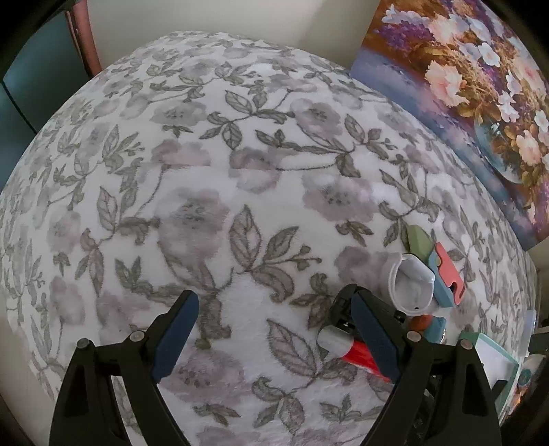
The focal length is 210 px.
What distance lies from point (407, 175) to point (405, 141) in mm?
65

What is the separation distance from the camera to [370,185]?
192 millimetres

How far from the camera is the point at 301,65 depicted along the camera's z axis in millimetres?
263

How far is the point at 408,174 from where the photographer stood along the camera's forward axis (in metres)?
0.210

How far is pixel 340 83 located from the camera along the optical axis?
25.7cm

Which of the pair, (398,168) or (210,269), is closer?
(210,269)

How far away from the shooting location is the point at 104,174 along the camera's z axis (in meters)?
0.169

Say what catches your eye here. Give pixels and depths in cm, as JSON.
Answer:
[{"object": "red tube", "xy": [357, 350], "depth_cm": 12.8}]

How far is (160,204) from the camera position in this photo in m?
0.166

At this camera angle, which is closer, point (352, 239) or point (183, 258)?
point (183, 258)

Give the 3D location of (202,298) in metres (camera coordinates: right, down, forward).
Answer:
(-0.054, 0.047, 0.148)

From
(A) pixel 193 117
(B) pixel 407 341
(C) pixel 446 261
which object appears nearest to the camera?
(B) pixel 407 341

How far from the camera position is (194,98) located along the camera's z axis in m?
0.213

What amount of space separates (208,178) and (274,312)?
12.6cm

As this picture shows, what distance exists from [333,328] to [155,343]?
0.398ft

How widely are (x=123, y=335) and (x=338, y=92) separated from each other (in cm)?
38.4

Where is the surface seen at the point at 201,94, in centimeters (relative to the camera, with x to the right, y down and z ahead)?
(-9.4, -18.3, 21.7)

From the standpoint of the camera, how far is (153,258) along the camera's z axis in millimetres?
152
